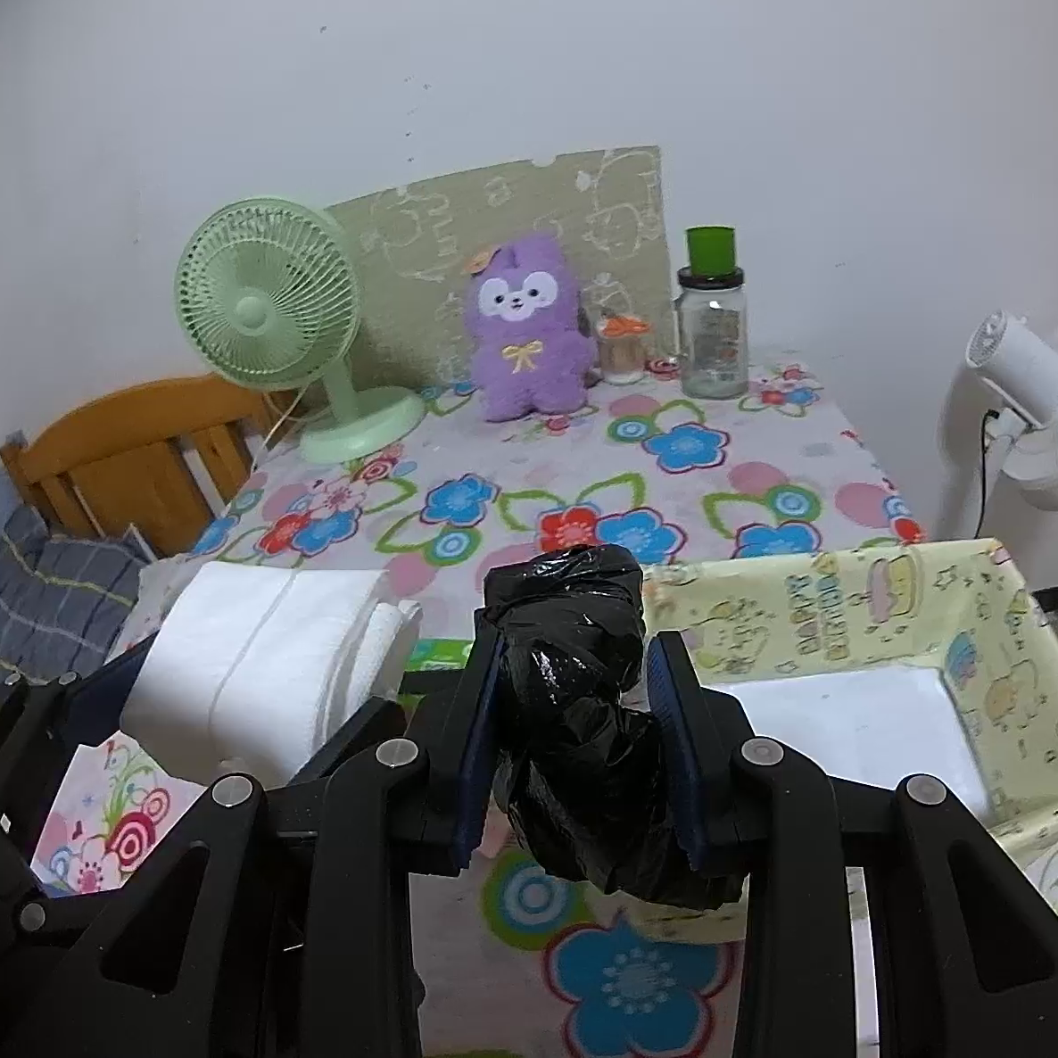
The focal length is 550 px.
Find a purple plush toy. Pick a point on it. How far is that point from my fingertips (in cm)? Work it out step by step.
Where the fingertips would meet: pixel (581, 661), depth ≈ 12.9 cm
Purple plush toy: pixel (534, 359), depth ≈ 58.4 cm
Forward = object depth - fingertip depth = 58.4 - 12.9 = 45.5 cm
Right of the fingertips ≈ -4.7 cm
Down from the fingertips ≈ -20.1 cm
Distance = sqrt(forward^2 + right^2 + down^2) = sqrt(45.5^2 + (-4.7)^2 + (-20.1)^2) = 50.0 cm
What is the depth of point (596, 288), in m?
0.665
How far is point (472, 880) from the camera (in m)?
0.228
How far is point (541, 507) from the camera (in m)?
0.476
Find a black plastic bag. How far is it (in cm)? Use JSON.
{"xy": [579, 781], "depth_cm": 10.0}
